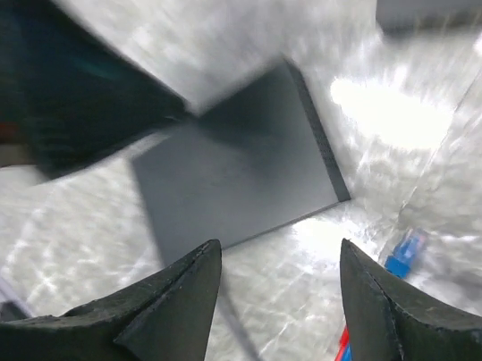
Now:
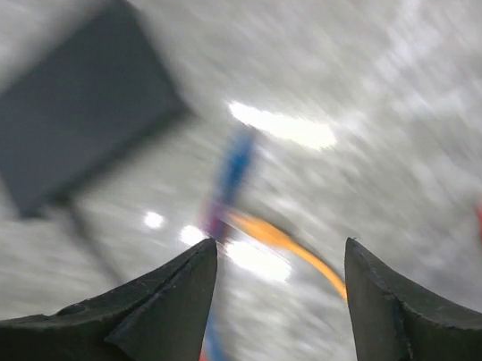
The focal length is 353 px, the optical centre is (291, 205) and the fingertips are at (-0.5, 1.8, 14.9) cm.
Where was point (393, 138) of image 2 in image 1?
out of view
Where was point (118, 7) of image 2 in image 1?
[283, 69]
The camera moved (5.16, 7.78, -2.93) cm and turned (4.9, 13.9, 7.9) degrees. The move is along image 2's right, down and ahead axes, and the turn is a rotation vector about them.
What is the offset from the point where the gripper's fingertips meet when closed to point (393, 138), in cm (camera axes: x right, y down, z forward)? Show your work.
Match in image 1: out of view, so can't triangulate
Depth ≈ 23.0 cm
Right of the camera = (x − centre x) × depth / focal length = (393 − 291) × 23.0 / 353 = 6.6 cm
Down from the camera = (y − centre y) × depth / focal length = (138 − 205) × 23.0 / 353 = -4.4 cm
From the fingertips = (right, down, depth) − fingertips = (6.6, -4.4, 23.0) − (-0.5, 1.8, 14.9) = (7.1, -6.2, 8.1) cm
Between the fingers? no
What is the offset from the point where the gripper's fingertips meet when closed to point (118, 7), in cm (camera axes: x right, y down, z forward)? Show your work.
Match in image 1: (283, 69)
Lens distortion: small
With the camera's turn undone = (283, 69) rotated by (-4.9, -13.9, -7.9) degrees = (180, 106)
Parallax in y = 106 − 7 = 99 px
Pixels from centre = 106 − 205 = -99 px
Depth = (focal length × move down − pixels from centre × move ahead) / parallax = (353 × 7.78 − (-99) × (-2.93)) / 99 = (2746.34 − 290.07) / 99 = 2456.27 / 99 = 24.8 cm
Right of the camera ≈ -12.3 cm
Down from the camera ≈ -14.1 cm
From the fingertips = (right, down, depth) − fingertips = (-12.3, -14.1, 24.8) − (-0.5, 1.8, 14.9) = (-11.8, -15.9, 9.9) cm
Between the fingers? no
